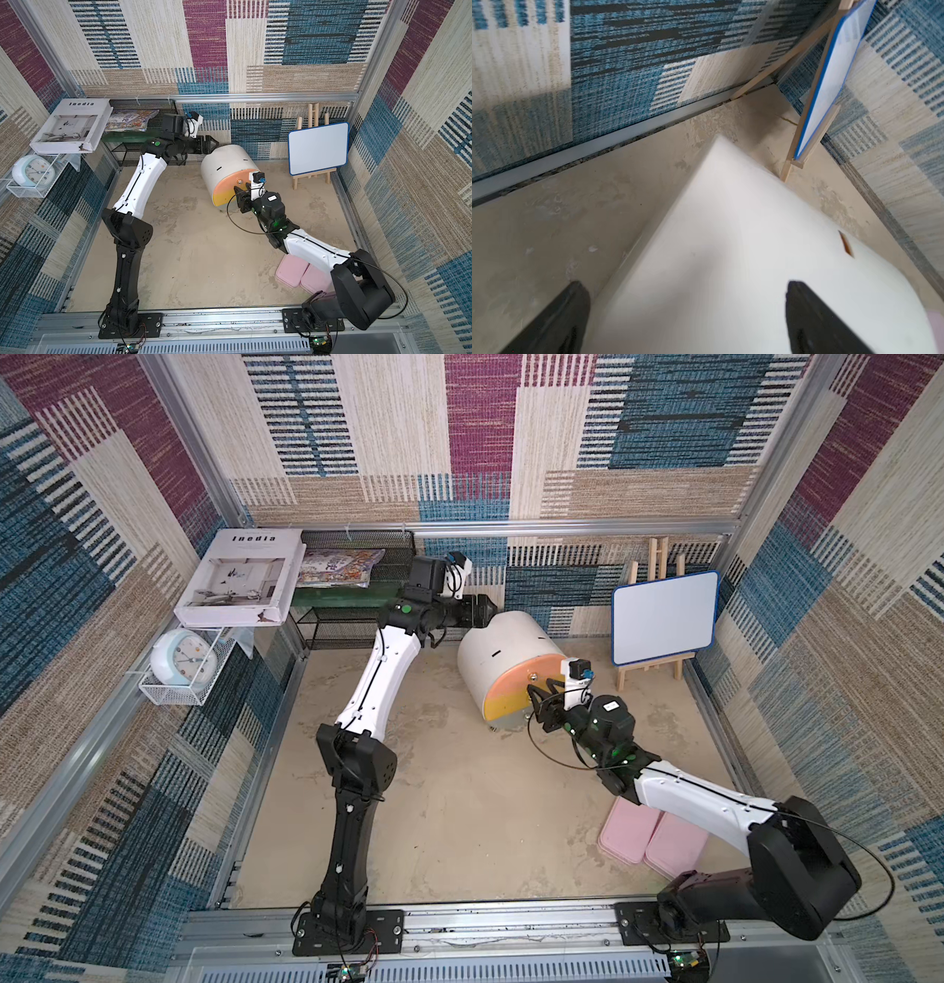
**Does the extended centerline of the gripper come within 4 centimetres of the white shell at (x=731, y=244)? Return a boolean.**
True

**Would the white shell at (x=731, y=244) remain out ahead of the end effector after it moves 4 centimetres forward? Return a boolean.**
False

